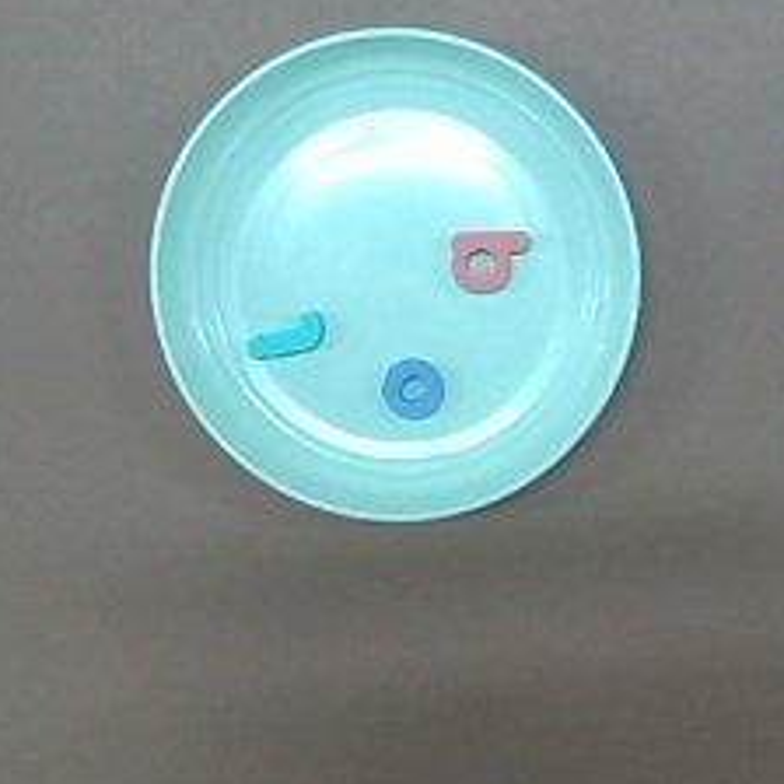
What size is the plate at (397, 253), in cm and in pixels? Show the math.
Actual size ≈ 19.7 cm
Opposite edges: (395, 29), (395, 519)
Size in pixels = 519 - 29 = 490 px
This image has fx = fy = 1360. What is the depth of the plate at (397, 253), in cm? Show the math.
Distance from the camera = focal length · actual size / size in pixels = 1360 · 19.7 / 490 = 54.7 cm
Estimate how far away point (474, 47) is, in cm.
52.9
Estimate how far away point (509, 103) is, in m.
0.545
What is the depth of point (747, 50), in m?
0.554
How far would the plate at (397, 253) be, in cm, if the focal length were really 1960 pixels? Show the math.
Distance from the camera = focal length · actual size / size in pixels = 1960 · 19.7 / 490 = 78.8 cm
